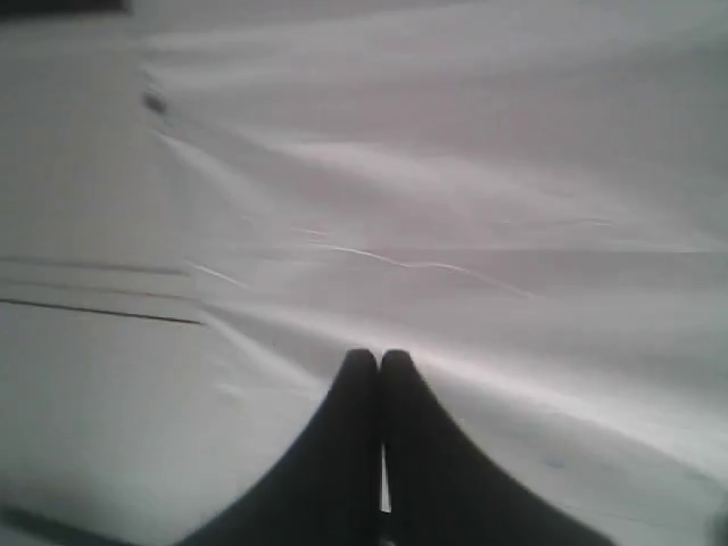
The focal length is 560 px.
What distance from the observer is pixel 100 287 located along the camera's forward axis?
55.0 cm

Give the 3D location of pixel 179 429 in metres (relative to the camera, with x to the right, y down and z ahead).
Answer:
(-0.163, 0.159, 0.501)

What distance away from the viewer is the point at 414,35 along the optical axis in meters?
0.38

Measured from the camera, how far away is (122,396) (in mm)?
525

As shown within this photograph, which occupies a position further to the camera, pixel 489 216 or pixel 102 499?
pixel 102 499

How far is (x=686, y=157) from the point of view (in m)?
0.32

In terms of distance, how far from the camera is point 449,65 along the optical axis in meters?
0.37

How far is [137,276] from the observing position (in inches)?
20.87

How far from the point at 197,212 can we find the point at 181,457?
219mm

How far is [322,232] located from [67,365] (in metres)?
0.31

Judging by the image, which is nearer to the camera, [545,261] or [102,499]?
[545,261]

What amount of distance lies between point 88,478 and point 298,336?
0.949 feet

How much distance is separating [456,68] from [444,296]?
151mm

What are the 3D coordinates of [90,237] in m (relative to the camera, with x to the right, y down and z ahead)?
(-0.265, -0.013, 0.551)

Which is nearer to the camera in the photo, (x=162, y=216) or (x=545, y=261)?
(x=545, y=261)

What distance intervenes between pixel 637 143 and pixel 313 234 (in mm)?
230

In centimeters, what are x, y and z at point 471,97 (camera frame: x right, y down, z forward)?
(7.1, -10.0, 36.7)

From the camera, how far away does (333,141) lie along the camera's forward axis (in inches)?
16.49

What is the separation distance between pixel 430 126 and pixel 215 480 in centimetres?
35.0

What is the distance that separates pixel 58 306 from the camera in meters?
0.58

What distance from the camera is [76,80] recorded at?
1.736 ft
